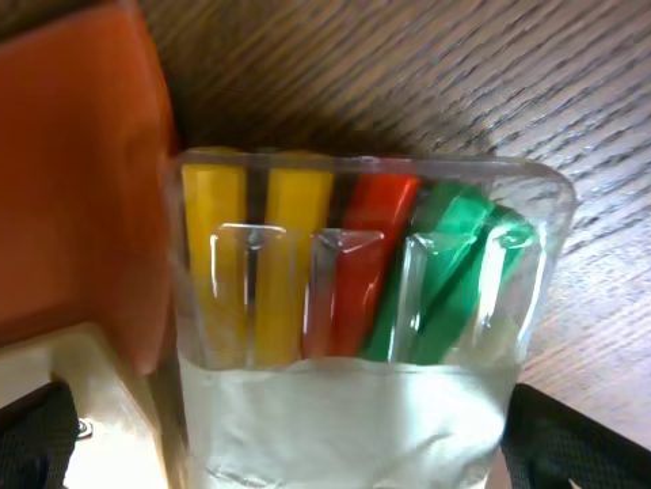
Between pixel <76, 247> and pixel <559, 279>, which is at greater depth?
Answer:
Pixel <559, 279>, I'd say.
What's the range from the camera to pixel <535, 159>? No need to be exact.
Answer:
Looks like 10 cm.
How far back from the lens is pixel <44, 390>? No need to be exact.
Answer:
Around 8 cm.
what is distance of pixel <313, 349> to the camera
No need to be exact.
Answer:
Approximately 8 cm.
